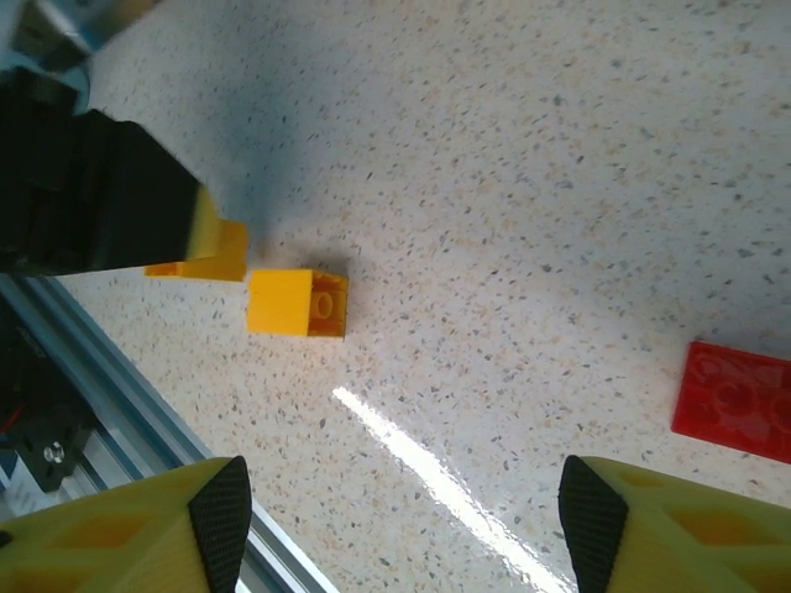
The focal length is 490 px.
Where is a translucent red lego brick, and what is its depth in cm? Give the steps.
Pixel: (734, 400)
Edge pixels: (730, 446), (751, 354)
Size in pixels = sqrt((751 - 730)^2 + (446 - 354)^2) = 94 px
Real size ≈ 3.0 cm
Depth = focal length * real size / size in pixels = 490 * 3.0 / 94 = 15.6 cm
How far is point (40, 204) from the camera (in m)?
0.161
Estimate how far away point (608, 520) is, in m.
0.074
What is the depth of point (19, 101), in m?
0.148
